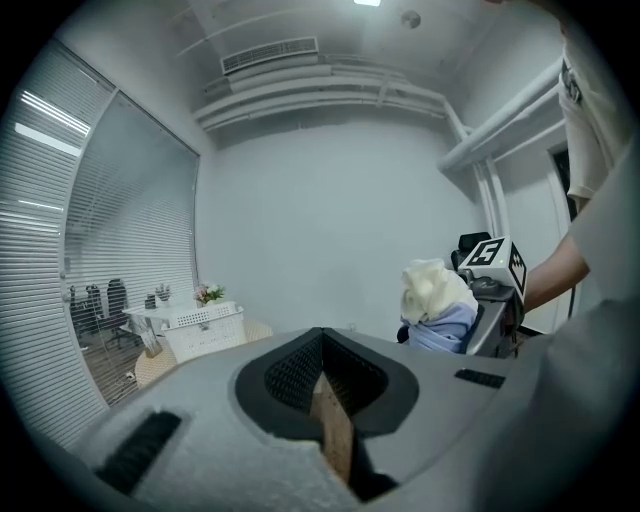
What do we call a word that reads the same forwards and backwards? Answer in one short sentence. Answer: Such a word is called a palindrome.
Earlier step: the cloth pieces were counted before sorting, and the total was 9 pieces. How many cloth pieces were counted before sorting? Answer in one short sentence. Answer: The count before sorting was 9 pieces.
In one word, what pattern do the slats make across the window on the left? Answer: Stripes
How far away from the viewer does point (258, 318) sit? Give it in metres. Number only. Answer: 1.44
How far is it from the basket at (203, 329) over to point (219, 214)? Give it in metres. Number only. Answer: 1.38
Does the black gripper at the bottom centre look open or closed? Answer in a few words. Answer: Closed or nearly closed
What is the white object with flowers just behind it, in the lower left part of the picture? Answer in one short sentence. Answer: It is a white basket.
